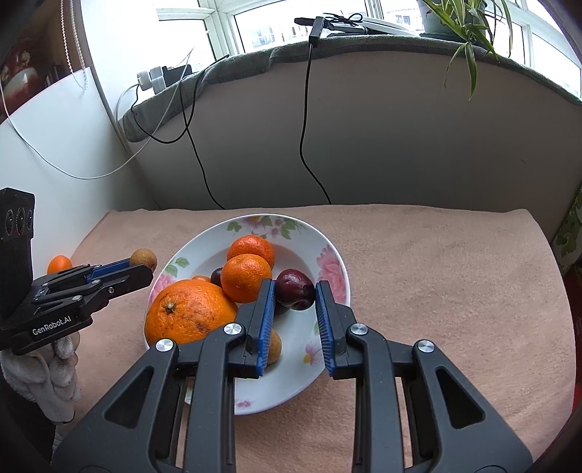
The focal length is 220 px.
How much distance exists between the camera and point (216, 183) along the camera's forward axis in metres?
0.446

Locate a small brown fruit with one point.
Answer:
(273, 348)

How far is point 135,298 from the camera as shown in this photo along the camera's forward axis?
21.6 cm

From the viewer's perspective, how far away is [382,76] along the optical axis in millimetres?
240

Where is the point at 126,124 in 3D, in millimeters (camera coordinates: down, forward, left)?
(-255, 386, 402)

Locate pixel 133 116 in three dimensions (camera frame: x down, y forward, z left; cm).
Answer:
(-26.1, 37.1, 36.6)

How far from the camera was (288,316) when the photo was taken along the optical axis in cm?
16.6

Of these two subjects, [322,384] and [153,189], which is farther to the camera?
[153,189]

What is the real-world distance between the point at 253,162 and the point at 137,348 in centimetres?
34.4

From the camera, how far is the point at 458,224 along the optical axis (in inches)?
7.52

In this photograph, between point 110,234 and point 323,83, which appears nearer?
point 323,83

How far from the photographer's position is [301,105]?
11.82 inches

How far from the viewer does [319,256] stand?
17.5 centimetres

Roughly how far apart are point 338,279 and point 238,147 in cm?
31.5

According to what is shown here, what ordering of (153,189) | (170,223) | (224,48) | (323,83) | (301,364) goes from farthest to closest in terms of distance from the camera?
(224,48)
(153,189)
(170,223)
(323,83)
(301,364)

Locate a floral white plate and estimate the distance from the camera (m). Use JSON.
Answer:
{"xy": [291, 382], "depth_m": 0.111}

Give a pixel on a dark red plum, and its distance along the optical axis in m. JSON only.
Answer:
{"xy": [294, 294], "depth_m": 0.114}

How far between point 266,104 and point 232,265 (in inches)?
10.76

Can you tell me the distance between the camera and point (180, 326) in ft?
0.371

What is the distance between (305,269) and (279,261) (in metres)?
0.029
